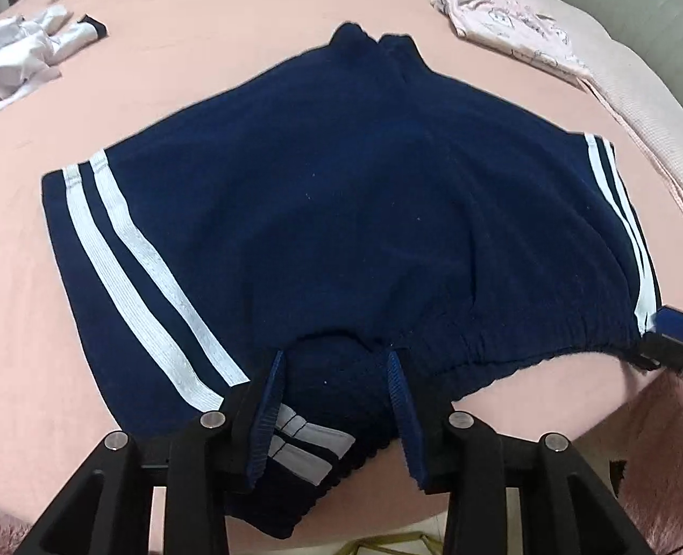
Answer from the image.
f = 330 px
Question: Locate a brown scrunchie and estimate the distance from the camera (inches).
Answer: Not in this picture

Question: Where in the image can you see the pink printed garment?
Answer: (x=511, y=21)

